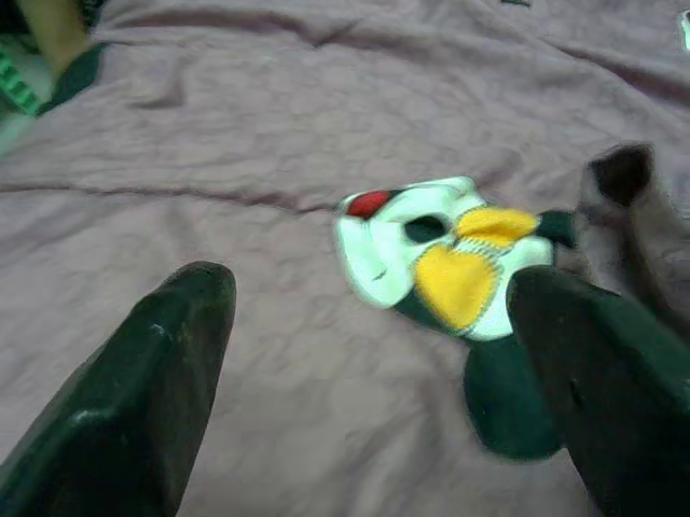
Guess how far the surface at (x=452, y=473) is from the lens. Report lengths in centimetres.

14 centimetres

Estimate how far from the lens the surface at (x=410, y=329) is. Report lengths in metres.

0.16 metres

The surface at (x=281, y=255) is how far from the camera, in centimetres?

18 centimetres

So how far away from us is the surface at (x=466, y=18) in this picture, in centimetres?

28 centimetres

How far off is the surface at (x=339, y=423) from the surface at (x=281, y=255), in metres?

0.07 metres

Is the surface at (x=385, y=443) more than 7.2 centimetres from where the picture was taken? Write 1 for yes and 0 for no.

1

